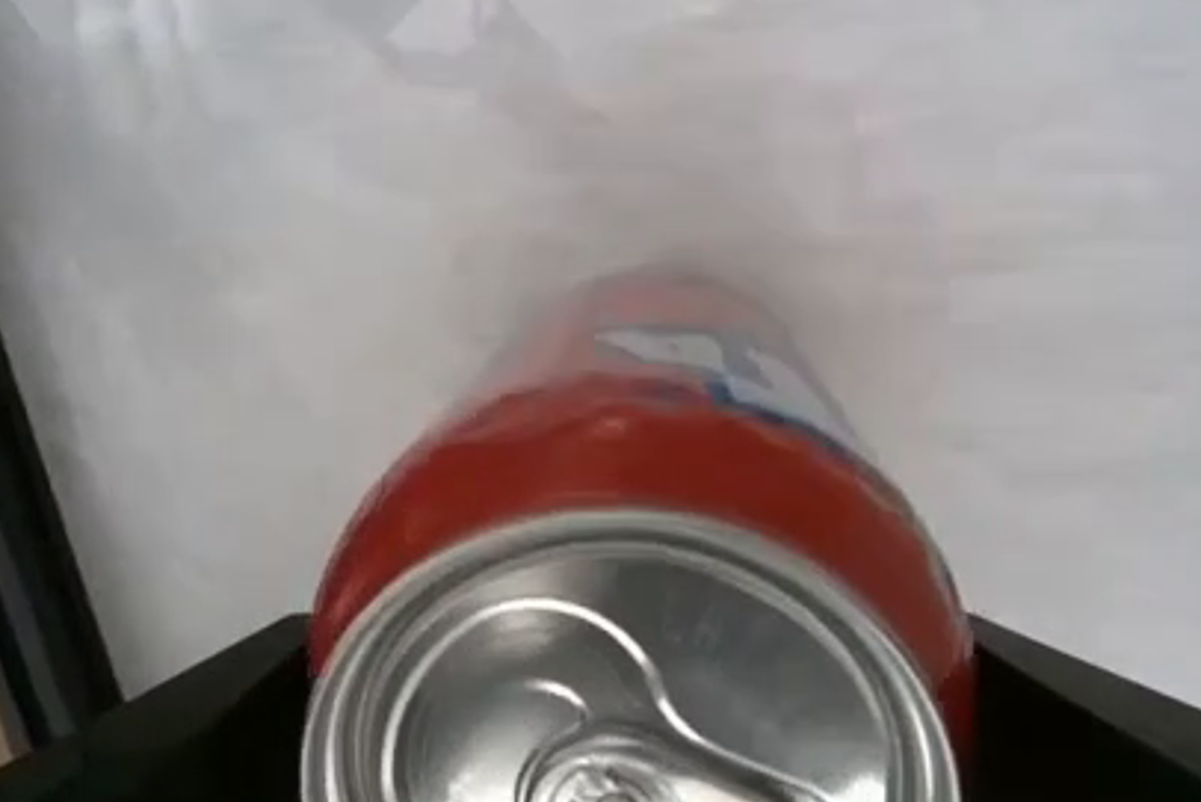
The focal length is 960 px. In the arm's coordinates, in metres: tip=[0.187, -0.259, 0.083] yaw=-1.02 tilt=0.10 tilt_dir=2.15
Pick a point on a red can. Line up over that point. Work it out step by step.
Red can: pixel (634, 717)
Where the gripper would land: (620, 653)
Error right in the picture ≈ 0.001 m
Error up in the picture ≈ 0.011 m (measured in the arm's xy plane; from this camera angle, the point appears below the landing spot)
Picture right, in the arm's axes = (cos(yaw), sin(yaw)) = (cos(-1.02), sin(-1.02)) = (0.523, -0.852)
Picture up, in the arm's axes = (-sin(yaw), cos(yaw)) = (0.852, 0.523)
Move = error right × picture right + error up × picture up = 0.001 × (0.523, -0.852) + 0.011 × (0.852, 0.523) = (0.010, 0.005) m
Goal = tip + move = (0.187, -0.259) + (0.010, 0.005) = (0.197, -0.254) m
Length of the move = √(0.010² + 0.005²) = 0.011 m
Lined up before the move (within 0.02 m)? 0.011 < 0.02, so yes
